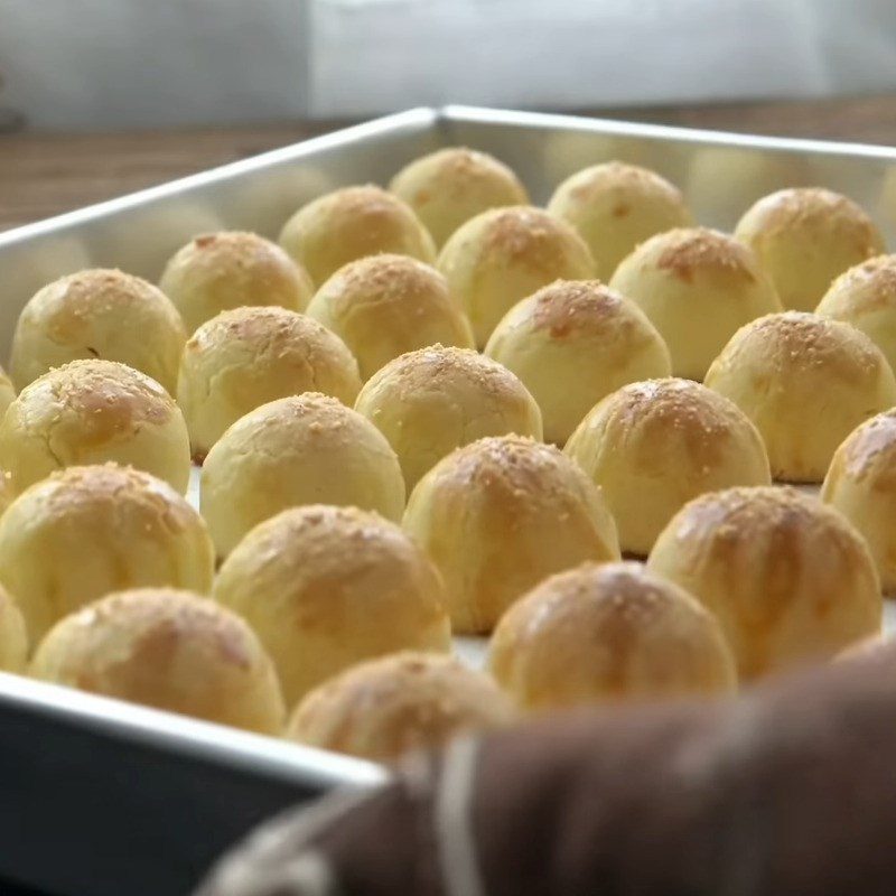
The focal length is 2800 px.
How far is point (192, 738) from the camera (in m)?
0.419
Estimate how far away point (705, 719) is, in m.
0.362
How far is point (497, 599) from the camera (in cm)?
53.6
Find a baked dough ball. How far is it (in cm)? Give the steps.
Pixel: (167, 658)
Endpoints: (50, 631), (279, 687)
Apparent span = sqrt((279 - 50)^2 + (687 - 631)^2) = 236 px
Physical span ≈ 3.9 cm
Depth = focal length * physical span / apparent span = 2800 * 3.9 / 236 = 46.3 cm
